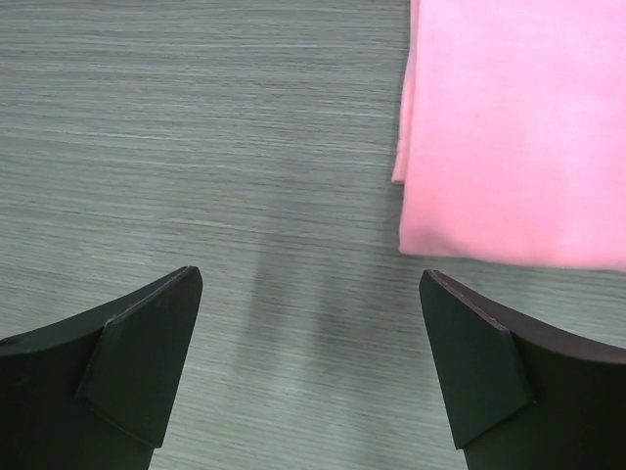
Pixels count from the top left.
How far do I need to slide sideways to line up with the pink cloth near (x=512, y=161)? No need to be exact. Right by 10 cm.
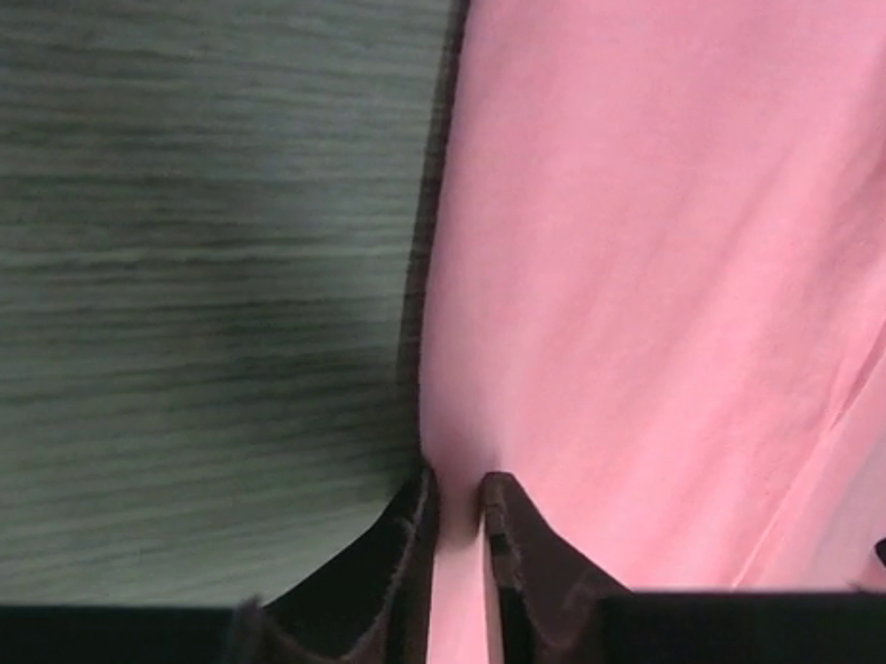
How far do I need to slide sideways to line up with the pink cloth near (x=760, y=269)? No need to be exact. Right by 6 cm.
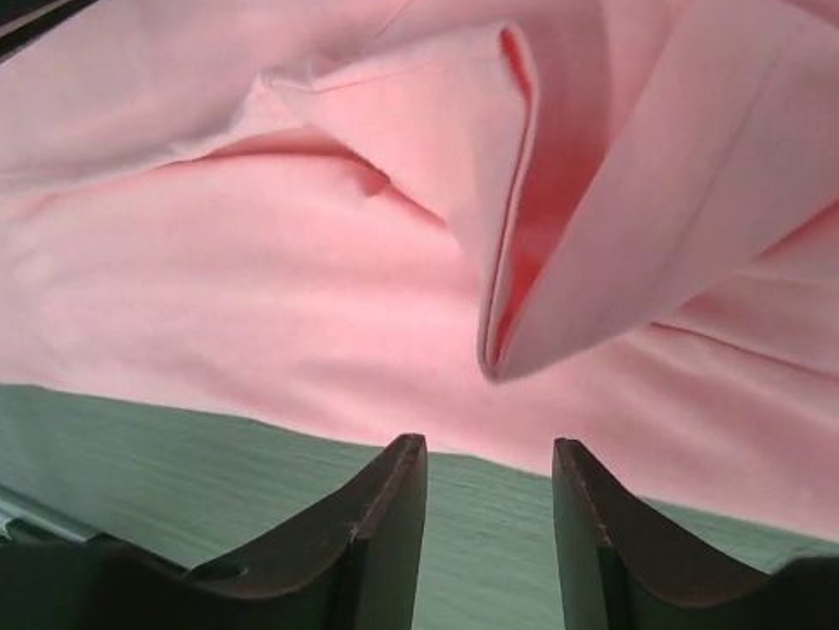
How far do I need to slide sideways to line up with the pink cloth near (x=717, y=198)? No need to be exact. Right by 5 cm.
